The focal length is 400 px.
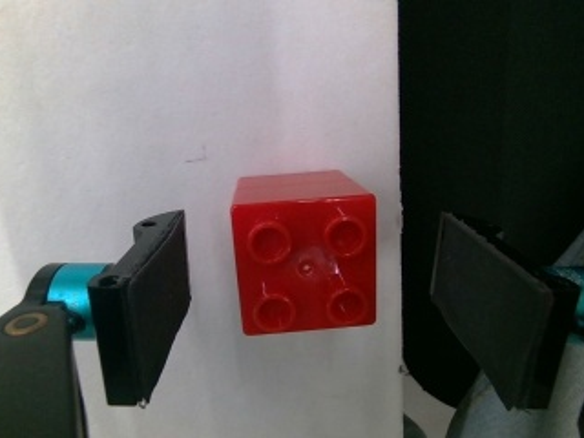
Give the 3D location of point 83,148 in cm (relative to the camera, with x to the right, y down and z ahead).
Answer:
(-6.4, -2.1, 11.7)

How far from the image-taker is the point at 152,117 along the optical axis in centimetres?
11.6

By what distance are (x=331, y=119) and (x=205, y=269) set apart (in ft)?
0.20

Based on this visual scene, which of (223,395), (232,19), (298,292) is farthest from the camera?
(223,395)

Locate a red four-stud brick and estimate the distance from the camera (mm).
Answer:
(305, 252), 86 mm

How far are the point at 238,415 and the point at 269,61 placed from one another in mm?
121

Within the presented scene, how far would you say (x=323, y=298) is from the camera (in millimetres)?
88

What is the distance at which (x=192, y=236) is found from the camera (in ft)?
0.41

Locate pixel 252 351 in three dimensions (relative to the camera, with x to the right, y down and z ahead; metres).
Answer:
(-0.014, 0.046, 0.137)

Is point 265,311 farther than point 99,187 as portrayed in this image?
No

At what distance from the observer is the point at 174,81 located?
4.49 inches

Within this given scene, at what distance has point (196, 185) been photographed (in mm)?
122

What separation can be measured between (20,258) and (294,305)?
0.317ft

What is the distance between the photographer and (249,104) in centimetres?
11.7

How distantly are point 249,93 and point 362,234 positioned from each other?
0.191ft

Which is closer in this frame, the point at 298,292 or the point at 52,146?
the point at 298,292

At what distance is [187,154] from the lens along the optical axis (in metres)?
0.12

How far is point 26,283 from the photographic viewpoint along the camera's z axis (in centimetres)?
12.6
